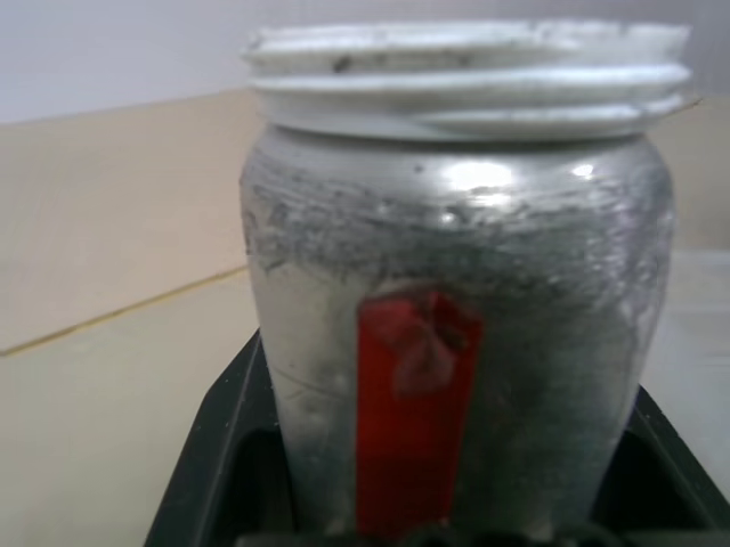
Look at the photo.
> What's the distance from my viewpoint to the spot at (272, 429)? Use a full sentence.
From the viewpoint of this photo, the spot at (272, 429) is 62 millimetres away.
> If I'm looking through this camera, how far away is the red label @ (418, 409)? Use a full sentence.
The photo places the red label @ (418, 409) at a depth of 59 millimetres.
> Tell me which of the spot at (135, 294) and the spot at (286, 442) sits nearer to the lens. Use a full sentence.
Of the two, the spot at (135, 294) and the spot at (286, 442), the one nearest the camera is the spot at (286, 442).
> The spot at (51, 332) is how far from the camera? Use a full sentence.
The distance from the camera to the spot at (51, 332) is 207 millimetres.
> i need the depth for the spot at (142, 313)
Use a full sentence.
The depth of the spot at (142, 313) is 220 millimetres.
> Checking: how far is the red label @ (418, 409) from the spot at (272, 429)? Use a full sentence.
distance from the red label @ (418, 409) to the spot at (272, 429) is roughly 20 millimetres
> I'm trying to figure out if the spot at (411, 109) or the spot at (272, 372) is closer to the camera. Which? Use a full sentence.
Of the spot at (411, 109) and the spot at (272, 372), the one in front from the camera's view is the spot at (272, 372).
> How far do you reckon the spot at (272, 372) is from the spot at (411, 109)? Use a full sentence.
A straight line from the spot at (272, 372) to the spot at (411, 109) would be 75 millimetres long.
